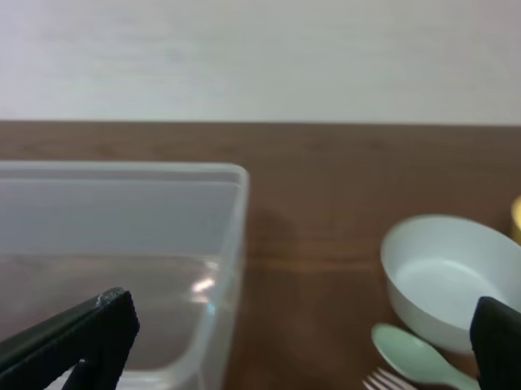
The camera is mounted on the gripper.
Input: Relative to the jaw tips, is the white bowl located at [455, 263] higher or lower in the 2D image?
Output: Higher
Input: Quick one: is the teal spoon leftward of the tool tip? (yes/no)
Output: No
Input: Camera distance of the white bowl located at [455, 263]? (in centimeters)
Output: 32.8
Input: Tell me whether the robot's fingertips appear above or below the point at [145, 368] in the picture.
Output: Above
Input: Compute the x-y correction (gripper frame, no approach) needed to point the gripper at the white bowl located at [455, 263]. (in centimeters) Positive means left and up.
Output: [-14.5, -12.5]
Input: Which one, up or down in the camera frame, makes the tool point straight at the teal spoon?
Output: down
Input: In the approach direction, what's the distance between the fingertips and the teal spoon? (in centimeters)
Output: 11.0
